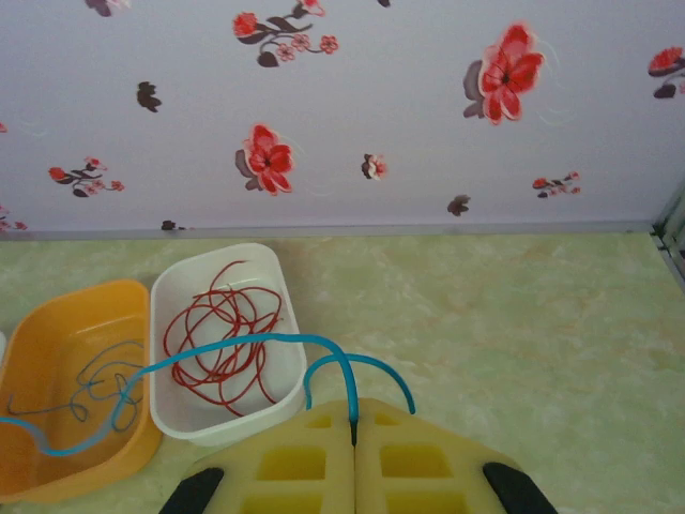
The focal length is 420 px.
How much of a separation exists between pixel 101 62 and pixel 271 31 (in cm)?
22.6

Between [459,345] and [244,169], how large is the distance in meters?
0.392

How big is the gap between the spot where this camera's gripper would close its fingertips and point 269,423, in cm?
37.7

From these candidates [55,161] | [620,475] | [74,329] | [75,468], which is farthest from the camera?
[55,161]

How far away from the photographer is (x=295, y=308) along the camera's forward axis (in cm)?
56.3

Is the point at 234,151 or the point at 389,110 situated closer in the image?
the point at 389,110

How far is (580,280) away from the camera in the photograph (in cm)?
55.1

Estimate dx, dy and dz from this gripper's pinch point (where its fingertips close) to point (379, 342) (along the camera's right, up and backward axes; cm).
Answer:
(4.0, -6.8, -42.3)

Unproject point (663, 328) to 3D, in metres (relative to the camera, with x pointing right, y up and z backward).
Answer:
(0.379, -0.084, -0.492)

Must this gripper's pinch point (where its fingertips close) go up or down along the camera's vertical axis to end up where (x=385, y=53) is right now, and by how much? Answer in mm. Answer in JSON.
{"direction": "up", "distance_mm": 276}

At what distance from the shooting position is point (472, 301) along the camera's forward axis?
1.782 ft

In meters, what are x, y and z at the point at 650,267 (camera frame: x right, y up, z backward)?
(0.410, -0.013, -0.554)

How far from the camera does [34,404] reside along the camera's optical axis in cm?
48.1

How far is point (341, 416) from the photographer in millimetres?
81

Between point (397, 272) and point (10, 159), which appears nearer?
point (397, 272)

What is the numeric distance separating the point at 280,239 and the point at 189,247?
0.147m

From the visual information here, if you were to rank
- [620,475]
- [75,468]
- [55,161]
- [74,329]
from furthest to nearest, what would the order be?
[55,161] → [74,329] → [75,468] → [620,475]

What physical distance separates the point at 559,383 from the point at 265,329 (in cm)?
35.0

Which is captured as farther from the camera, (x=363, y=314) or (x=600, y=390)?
(x=363, y=314)

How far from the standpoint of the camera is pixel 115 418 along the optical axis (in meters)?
0.475

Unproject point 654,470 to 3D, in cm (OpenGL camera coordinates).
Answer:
(29.5, -20.3, -39.4)

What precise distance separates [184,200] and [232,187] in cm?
9.2

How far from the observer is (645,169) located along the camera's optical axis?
1.863 ft

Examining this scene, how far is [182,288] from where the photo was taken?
0.559 meters

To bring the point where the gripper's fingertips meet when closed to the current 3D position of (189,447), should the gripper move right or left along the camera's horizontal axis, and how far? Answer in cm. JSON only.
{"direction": "left", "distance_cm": 17.1}

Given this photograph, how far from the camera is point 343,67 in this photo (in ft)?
1.649

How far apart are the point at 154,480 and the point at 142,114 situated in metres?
0.457
